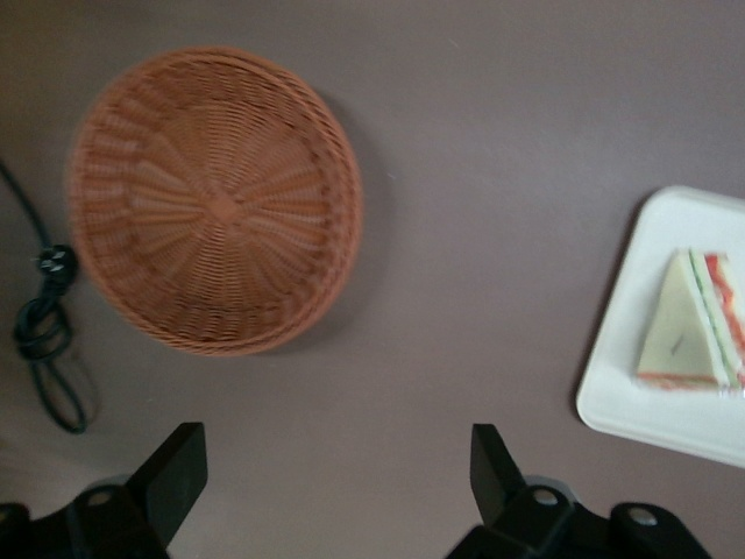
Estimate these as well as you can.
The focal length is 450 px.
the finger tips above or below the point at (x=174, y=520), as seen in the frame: above
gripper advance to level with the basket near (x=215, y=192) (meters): 0.325
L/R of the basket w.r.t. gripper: left
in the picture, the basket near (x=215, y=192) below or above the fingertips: above
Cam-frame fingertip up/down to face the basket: up
